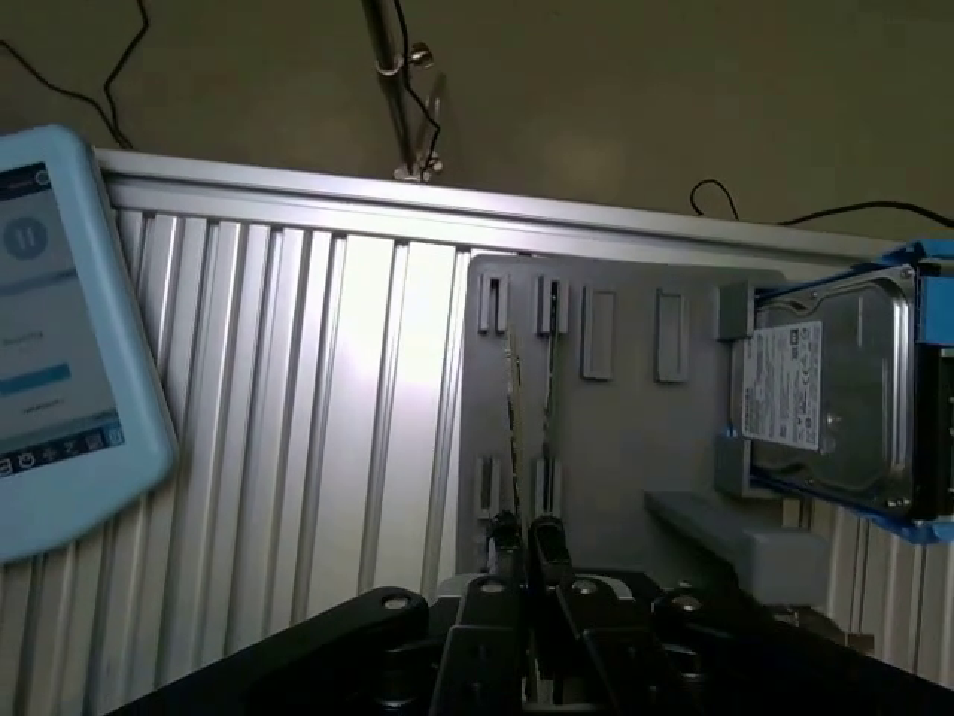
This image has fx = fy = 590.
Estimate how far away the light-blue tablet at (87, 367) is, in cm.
33.3
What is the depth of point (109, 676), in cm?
35.2
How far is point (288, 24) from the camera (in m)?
1.274
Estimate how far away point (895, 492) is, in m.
0.226
